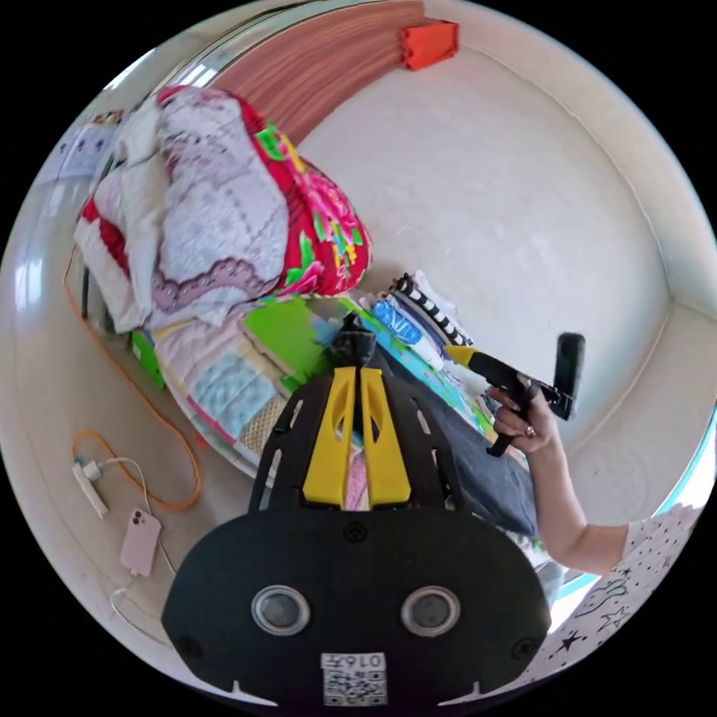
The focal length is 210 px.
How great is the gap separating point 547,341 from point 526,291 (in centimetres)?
44.1

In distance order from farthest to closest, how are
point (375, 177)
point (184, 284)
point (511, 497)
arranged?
point (375, 177), point (511, 497), point (184, 284)

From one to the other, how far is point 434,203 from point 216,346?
148.6 centimetres

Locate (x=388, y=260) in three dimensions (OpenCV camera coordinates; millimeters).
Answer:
(172, -703, 1301)

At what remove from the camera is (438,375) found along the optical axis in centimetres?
109.2

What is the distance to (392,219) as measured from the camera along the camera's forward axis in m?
1.193

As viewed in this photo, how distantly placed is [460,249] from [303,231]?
1.218 meters

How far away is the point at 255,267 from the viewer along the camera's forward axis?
0.929 feet

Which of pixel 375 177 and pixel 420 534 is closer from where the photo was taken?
pixel 420 534

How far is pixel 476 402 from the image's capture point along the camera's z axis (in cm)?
132.3

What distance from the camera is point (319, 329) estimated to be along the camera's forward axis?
1.513 feet

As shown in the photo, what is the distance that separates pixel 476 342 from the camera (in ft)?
4.531

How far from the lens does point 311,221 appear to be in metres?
0.413

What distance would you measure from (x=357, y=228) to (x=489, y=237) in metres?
0.906

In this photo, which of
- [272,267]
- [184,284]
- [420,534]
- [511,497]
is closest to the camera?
[420,534]

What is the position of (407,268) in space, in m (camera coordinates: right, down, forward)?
(0.301, -0.646, 1.299)

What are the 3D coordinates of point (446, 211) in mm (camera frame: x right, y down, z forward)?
(551, -1006, 1097)

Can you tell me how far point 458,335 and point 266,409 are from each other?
1.029 metres

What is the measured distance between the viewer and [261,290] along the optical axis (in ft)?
1.104

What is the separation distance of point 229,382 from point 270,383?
6.1 cm

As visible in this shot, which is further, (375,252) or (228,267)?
(375,252)

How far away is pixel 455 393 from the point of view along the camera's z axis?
3.466ft

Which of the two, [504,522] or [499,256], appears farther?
[499,256]
